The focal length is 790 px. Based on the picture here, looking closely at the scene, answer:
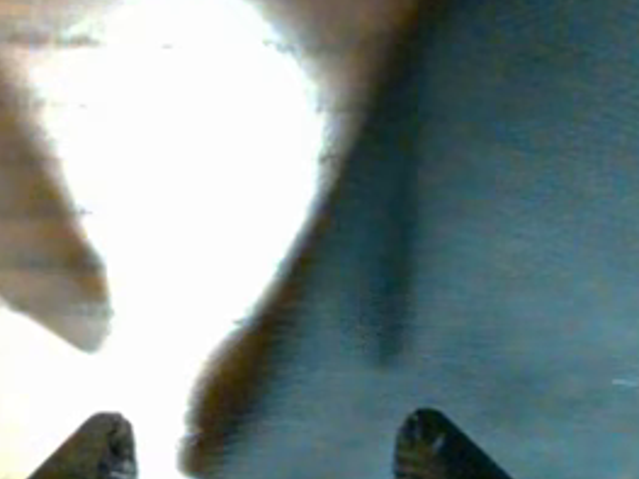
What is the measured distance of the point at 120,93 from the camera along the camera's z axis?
0.251 ft

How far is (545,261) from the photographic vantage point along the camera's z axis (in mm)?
100

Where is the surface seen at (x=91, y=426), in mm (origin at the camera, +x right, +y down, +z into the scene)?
(-25, 20, 87)

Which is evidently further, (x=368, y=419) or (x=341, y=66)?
(x=368, y=419)

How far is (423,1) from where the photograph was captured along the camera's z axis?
7.5 centimetres

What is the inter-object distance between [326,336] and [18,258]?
4.1 centimetres

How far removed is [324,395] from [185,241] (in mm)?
35

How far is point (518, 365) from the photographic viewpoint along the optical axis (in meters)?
0.12

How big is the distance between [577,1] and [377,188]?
2.8 centimetres

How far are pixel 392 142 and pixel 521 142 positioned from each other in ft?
0.05

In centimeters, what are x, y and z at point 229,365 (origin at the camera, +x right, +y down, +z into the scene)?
(-1.2, 1.7, 10.9)

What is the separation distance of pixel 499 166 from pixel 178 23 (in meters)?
0.04

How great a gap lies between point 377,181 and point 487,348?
0.04m

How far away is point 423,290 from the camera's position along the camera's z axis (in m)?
0.10

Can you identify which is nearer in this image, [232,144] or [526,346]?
[232,144]

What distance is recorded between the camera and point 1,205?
0.273ft

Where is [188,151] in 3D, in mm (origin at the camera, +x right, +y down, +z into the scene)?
(-14, -9, 83)

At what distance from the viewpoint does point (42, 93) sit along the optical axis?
75 mm

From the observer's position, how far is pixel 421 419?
0.09 meters

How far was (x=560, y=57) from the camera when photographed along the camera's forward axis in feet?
0.27

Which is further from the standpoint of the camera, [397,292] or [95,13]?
[397,292]
